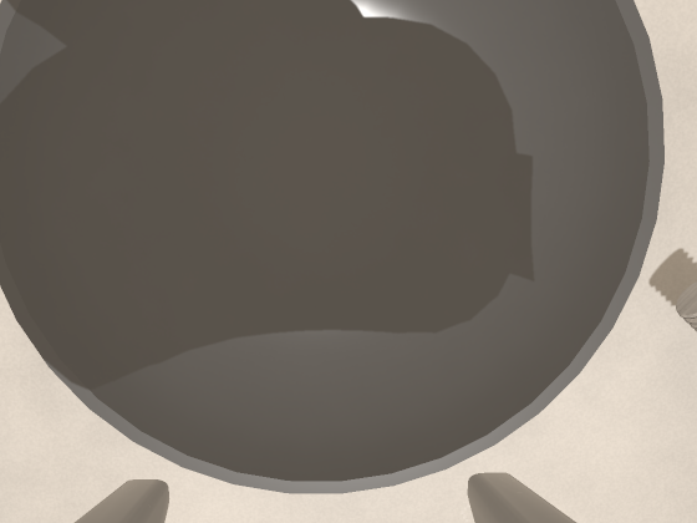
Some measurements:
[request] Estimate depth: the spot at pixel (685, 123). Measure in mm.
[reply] 158 mm
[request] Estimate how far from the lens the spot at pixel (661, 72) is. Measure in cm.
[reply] 15.5 cm
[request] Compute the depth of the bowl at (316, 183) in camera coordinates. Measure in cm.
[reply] 15.1 cm
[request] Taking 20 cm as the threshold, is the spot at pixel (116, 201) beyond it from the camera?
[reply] nope
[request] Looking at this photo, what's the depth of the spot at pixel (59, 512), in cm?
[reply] 17.0 cm
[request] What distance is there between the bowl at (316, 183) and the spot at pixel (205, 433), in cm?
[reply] 6.2 cm
